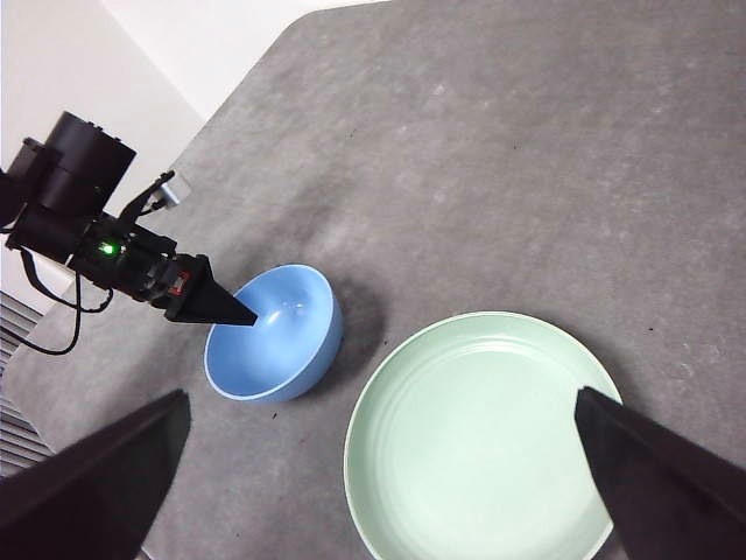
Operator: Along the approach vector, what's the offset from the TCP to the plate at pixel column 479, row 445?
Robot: roughly 20.6 cm
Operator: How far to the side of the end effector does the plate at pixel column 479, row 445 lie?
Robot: right by 7.0 cm
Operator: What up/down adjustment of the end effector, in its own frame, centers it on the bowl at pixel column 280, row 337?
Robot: down by 17.1 cm
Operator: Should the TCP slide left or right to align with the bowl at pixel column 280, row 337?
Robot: left
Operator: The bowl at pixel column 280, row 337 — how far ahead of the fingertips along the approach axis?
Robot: roughly 36.0 cm
